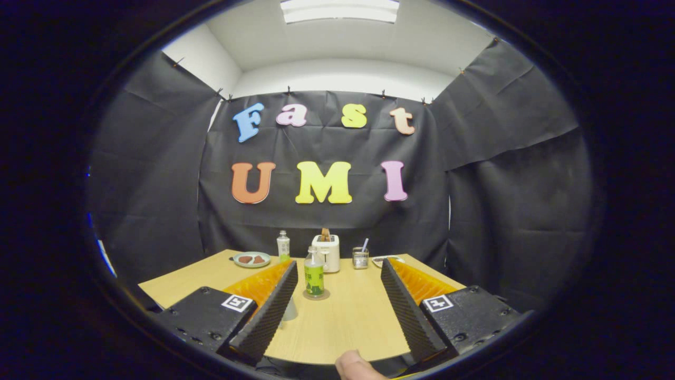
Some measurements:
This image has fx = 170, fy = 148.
<question>I need to know which is nearer the camera, the white toaster at <328, 252> or the round coaster at <321, 297>. Answer in a sentence.</question>
<answer>Of the white toaster at <328, 252> and the round coaster at <321, 297>, the camera is closer to the round coaster.</answer>
<question>Is pixel <378, 74> in front of the plate at <252, 259>, as seen from the camera?</question>
<answer>no</answer>
<question>Is pixel <287, 79> nearer to the point the photo was taken from than pixel <341, 209>?</question>
<answer>no</answer>
<question>I'd like to know the distance between the round coaster at <321, 297> and the plate at <252, 259>. I need it in cm. Answer in a sentence.</question>
<answer>The round coaster at <321, 297> and the plate at <252, 259> are 45.3 centimeters apart.</answer>
